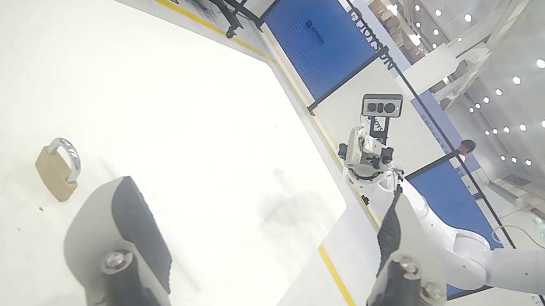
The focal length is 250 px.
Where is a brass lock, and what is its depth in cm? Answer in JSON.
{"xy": [59, 177], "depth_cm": 22.2}
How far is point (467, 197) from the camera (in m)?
2.762
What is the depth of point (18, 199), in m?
0.209
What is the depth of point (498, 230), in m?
2.669
